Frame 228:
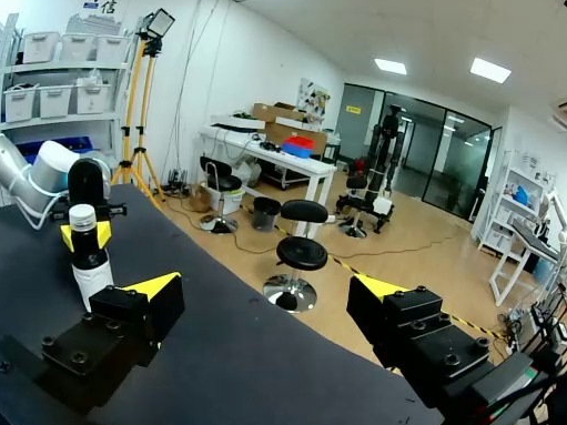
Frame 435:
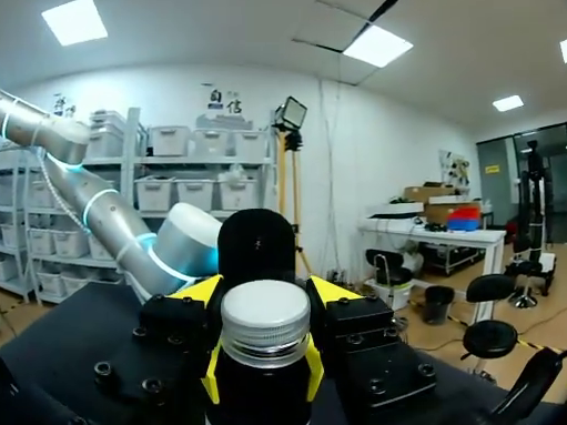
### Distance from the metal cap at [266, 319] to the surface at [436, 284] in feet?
9.1

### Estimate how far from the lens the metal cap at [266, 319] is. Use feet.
0.3

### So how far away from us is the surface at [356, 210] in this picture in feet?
8.4

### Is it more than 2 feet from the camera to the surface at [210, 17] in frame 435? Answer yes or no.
Yes.

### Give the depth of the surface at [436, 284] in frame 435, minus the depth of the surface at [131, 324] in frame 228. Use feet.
6.7

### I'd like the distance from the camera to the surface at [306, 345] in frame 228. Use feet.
1.1

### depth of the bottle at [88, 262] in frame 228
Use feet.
0.7

